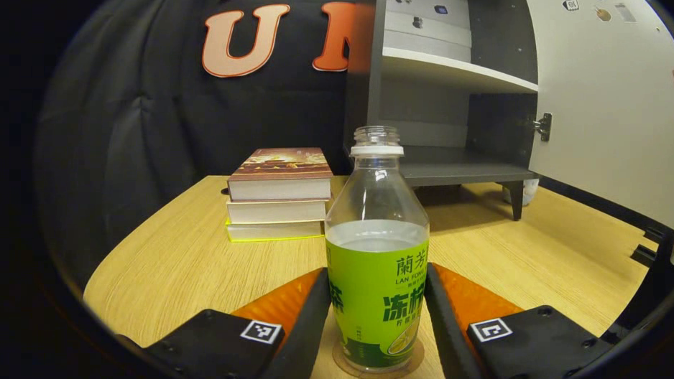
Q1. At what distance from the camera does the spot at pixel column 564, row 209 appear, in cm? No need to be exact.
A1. approx. 38cm

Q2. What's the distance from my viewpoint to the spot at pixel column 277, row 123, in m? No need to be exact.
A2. approx. 0.70m

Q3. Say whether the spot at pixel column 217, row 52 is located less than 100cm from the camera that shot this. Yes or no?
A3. yes

